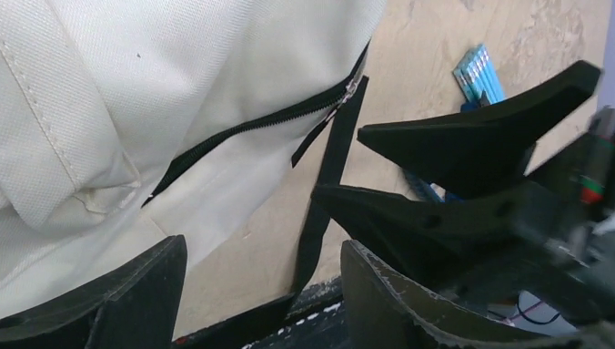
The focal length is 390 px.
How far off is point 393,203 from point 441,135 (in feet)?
0.178

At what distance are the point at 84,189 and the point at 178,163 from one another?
0.242 feet

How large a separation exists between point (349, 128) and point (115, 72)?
0.227 metres

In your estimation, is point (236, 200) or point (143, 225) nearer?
point (143, 225)

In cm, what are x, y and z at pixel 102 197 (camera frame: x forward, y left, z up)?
(15.9, 8.6, -1.0)

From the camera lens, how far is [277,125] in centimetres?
22.6

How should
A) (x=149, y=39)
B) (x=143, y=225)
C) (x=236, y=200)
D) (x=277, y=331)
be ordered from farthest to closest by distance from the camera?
(x=277, y=331) > (x=236, y=200) > (x=143, y=225) > (x=149, y=39)

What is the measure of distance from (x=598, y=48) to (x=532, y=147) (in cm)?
53.6

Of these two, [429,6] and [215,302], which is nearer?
[215,302]

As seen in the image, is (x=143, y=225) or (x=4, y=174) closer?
(x=4, y=174)

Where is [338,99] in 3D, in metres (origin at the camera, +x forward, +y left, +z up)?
(0.212, -0.016, 0.040)

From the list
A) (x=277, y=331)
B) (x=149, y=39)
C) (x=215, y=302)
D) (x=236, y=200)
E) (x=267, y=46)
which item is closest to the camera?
(x=149, y=39)

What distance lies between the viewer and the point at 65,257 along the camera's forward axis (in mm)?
177

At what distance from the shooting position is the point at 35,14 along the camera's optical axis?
111 mm

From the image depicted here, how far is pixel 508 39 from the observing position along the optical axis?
46.0cm

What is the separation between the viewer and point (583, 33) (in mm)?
567

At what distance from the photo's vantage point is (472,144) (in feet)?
0.689

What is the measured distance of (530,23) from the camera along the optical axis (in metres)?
0.483

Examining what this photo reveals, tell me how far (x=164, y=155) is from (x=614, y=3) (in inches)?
29.46

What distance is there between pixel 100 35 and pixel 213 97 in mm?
76

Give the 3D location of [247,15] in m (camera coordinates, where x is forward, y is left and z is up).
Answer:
(0.168, 0.026, 0.068)

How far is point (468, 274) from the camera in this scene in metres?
0.163

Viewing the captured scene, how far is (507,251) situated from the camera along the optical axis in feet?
0.466
